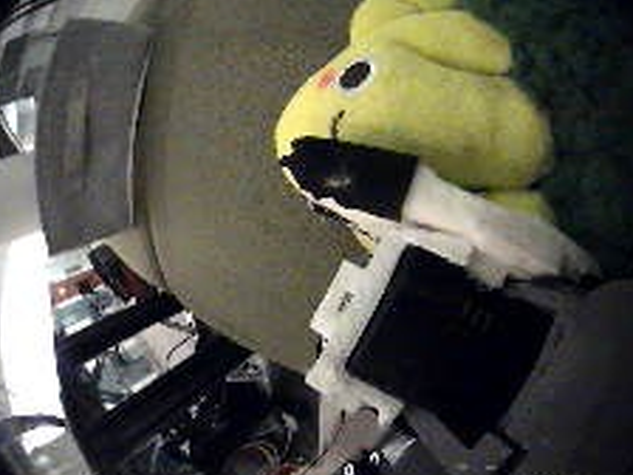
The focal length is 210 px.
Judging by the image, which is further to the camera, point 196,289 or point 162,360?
point 162,360

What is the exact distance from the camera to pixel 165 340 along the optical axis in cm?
206.5

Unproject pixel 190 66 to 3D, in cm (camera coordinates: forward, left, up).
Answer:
(14.0, 11.5, 15.4)

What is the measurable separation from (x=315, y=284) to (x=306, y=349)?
0.223ft

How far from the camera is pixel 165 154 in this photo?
189mm

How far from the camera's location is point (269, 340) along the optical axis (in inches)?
7.29

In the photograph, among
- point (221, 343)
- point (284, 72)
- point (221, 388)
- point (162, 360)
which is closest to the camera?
point (284, 72)

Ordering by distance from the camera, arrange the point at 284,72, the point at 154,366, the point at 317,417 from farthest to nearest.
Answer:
the point at 154,366 > the point at 317,417 > the point at 284,72

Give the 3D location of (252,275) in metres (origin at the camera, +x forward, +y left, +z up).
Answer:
(0.165, 0.051, -0.030)

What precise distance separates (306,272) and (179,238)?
0.169 m

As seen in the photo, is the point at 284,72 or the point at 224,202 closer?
the point at 284,72

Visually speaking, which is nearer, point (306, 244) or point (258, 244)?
point (306, 244)

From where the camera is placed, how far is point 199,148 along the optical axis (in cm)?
15.6

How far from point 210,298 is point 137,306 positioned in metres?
0.326

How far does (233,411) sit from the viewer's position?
0.438 meters

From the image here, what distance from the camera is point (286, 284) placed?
0.486ft

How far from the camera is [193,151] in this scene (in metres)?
0.160

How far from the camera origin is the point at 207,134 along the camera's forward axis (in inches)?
5.77

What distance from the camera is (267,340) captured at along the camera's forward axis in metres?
0.188

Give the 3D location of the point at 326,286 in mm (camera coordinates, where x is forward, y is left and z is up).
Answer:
(133, -6, -31)

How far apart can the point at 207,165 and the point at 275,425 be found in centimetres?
63.5

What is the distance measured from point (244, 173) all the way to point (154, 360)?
499.8 cm

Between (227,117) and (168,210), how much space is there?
14.3 centimetres
